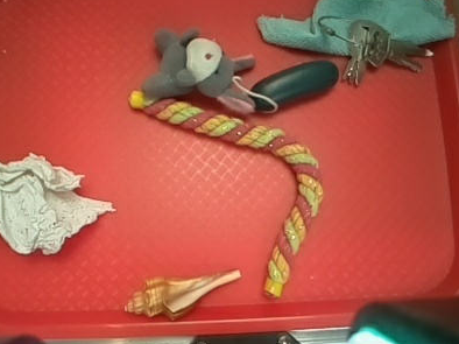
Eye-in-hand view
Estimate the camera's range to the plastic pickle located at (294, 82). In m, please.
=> That's 0.295 metres.
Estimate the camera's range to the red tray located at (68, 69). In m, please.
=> That's 0.310 metres.
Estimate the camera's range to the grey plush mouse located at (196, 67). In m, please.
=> That's 0.280 metres.
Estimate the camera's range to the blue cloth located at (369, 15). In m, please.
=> That's 0.303 metres.
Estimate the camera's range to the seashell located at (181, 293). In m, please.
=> That's 0.280 metres.
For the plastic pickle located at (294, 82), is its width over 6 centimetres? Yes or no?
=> No.
